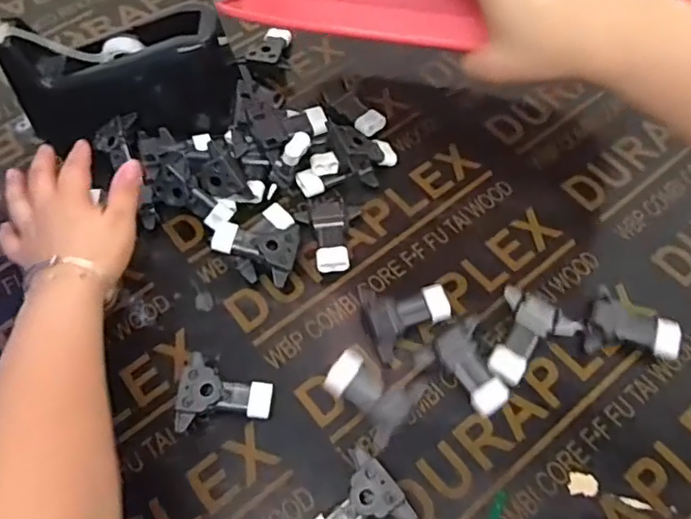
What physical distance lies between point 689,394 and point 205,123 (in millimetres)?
468

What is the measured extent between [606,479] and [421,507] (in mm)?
130

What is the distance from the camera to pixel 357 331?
0.47 metres

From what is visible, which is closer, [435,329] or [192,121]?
[435,329]

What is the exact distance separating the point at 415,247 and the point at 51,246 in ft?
0.91

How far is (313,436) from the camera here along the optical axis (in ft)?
1.40

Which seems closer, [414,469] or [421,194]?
[414,469]

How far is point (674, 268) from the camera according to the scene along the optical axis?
48.1 centimetres

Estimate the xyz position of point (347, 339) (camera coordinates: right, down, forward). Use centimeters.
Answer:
(0.2, 6.4, 46.6)

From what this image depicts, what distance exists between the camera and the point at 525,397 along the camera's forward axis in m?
0.43

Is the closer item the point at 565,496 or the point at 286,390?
the point at 565,496

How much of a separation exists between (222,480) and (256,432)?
0.131 ft

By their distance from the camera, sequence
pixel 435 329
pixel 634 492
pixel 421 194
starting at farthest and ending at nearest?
pixel 421 194 > pixel 435 329 > pixel 634 492

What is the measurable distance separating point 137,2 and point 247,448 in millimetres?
532

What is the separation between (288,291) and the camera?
19.17 inches

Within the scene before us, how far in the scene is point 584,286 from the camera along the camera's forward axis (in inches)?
18.85

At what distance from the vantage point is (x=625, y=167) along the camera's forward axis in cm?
53.4

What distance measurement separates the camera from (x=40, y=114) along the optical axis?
570mm

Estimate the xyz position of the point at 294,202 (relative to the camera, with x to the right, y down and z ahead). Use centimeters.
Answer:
(-4.5, -5.0, 53.1)

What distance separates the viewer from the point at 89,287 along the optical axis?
39.9cm

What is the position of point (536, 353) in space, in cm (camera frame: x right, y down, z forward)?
(14.7, 7.3, 45.1)

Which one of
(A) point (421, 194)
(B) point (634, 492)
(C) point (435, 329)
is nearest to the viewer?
(B) point (634, 492)

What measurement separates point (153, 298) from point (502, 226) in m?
0.30
